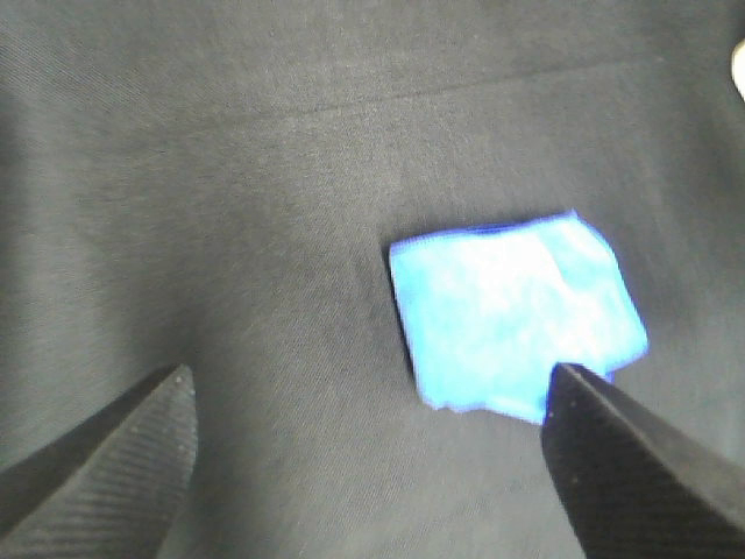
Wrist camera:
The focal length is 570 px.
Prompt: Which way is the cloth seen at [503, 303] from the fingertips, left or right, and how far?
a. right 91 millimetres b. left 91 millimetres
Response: a

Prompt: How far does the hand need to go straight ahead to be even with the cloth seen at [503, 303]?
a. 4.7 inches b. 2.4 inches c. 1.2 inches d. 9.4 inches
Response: d

